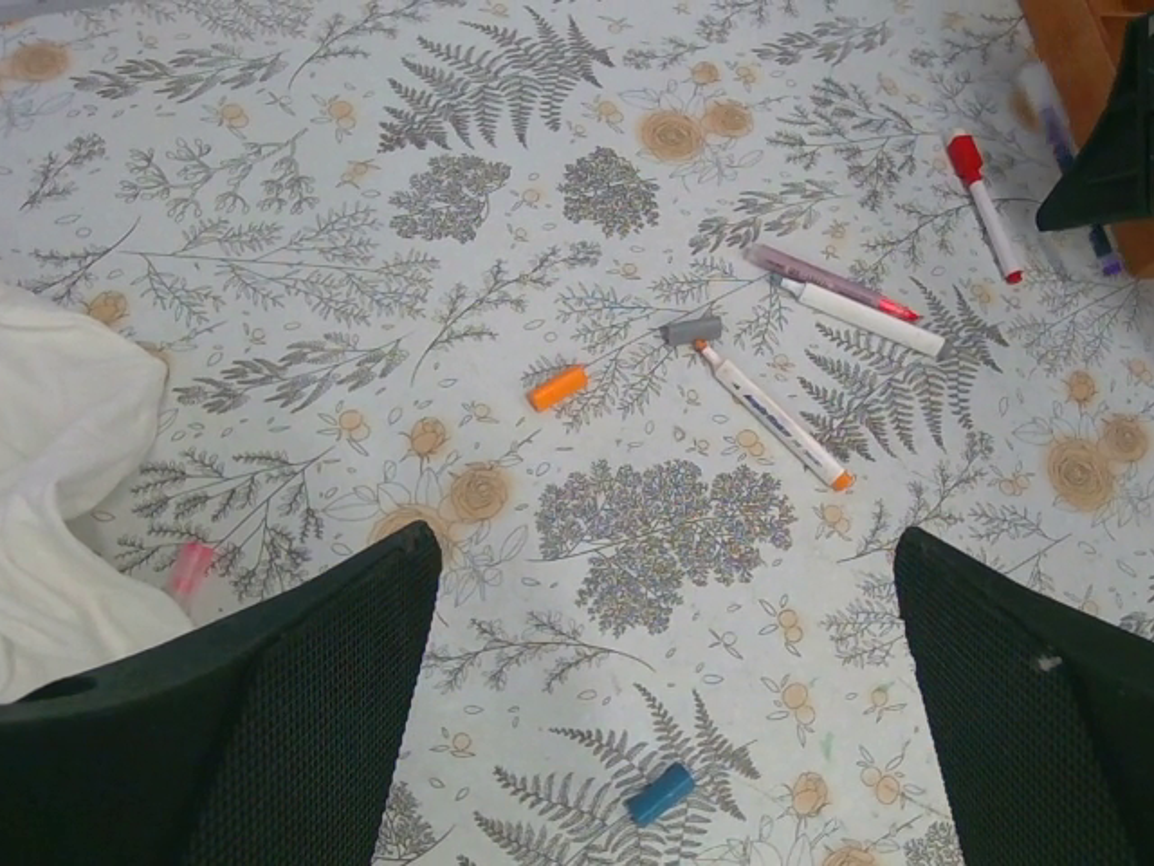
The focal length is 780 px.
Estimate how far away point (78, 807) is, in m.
0.06
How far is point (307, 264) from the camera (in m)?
0.41
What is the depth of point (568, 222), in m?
0.44
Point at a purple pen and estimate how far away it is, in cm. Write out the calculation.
Location: (765, 257)
Opposite edges: (748, 250), (918, 318)
Apparent size = √((918 − 748)² + (318 − 250)²) = 183 px
Actual size ≈ 10.7 cm
Distance from the camera = focal length × actual size / apparent size = 780 × 10.7 / 183 = 45.6 cm
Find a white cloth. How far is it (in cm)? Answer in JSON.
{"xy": [38, 392], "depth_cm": 35.6}
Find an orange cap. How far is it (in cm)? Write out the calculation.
Location: (568, 379)
Opposite edges: (533, 404), (585, 372)
Apparent size = √((585 − 533)² + (404 − 372)²) = 61 px
Actual size ≈ 3.1 cm
Distance from the camera = focal length × actual size / apparent size = 780 × 3.1 / 61 = 39.6 cm
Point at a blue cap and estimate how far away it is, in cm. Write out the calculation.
Location: (669, 789)
Opposite edges: (633, 818), (689, 772)
Apparent size = √((689 − 633)² + (818 − 772)²) = 72 px
Actual size ≈ 3.1 cm
Distance from the camera = focal length × actual size / apparent size = 780 × 3.1 / 72 = 33.6 cm
